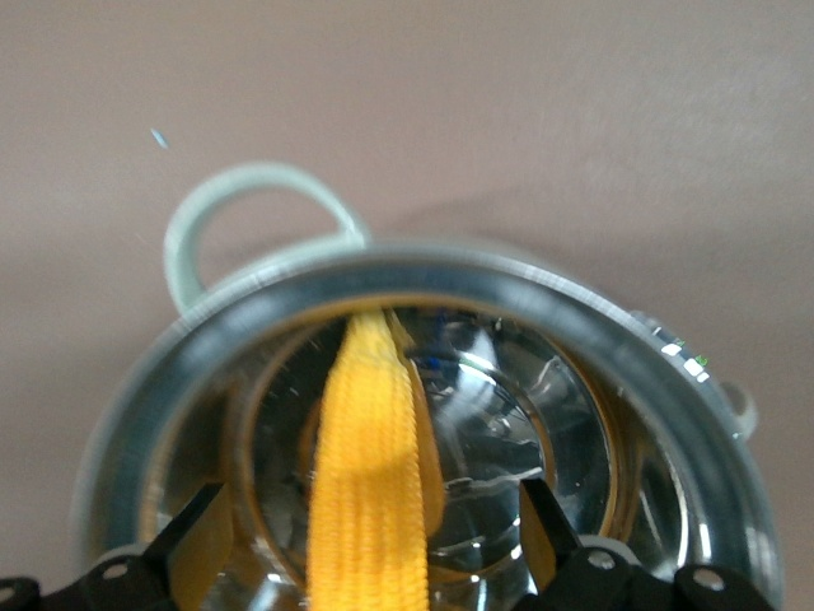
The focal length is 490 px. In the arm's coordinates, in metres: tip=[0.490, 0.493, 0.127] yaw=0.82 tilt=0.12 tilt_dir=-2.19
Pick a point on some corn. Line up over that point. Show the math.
Corn: pixel (369, 508)
Going straight down, the gripper lands at: (384, 469)
Gap right in the picture ≈ -0.005 m
Gap up in the picture ≈ -0.013 m
Picture right, in the arm's axes = (cos(yaw), sin(yaw)) = (cos(0.82), sin(0.82)) = (0.682, 0.731)
Picture up, in the arm's axes = (-sin(yaw), cos(yaw)) = (-0.731, 0.682)
Move = gap right × picture right + gap up × picture up = -0.005 × (0.682, 0.731) + (-0.013) × (-0.731, 0.682) = (0.006, -0.013) m
New position = tip + move = (0.490, 0.493) + (0.006, -0.013) = (0.496, 0.480) m
Length of the move = √(0.006² + (-0.013)²) = 0.014 m
Lined up before moving (within 0.02 m)? 0.014 < 0.02, so yes
